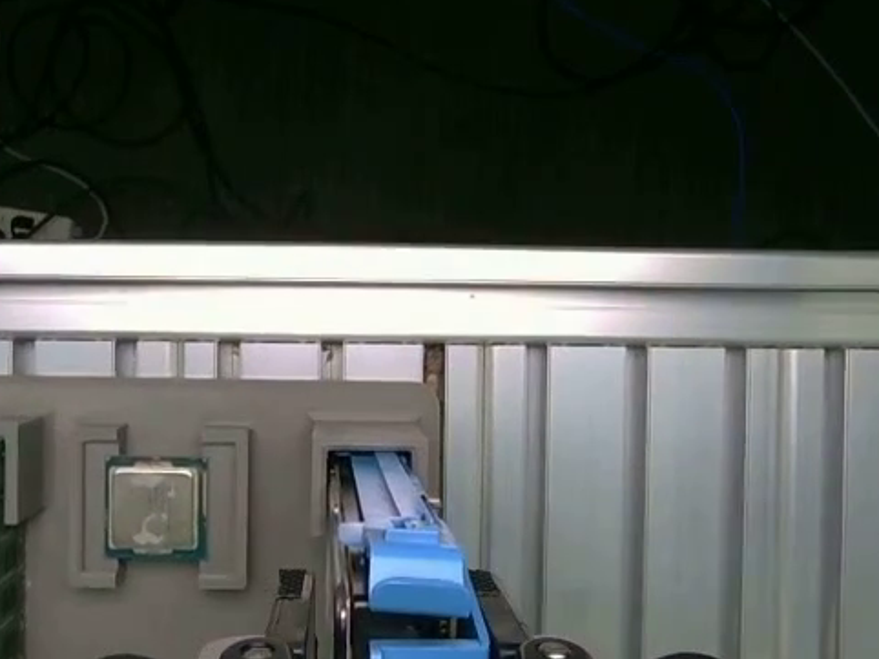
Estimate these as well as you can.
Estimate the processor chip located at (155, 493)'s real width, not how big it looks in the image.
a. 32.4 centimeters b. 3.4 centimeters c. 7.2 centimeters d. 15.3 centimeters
b

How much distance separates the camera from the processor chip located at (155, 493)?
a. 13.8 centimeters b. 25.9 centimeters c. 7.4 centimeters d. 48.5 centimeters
b

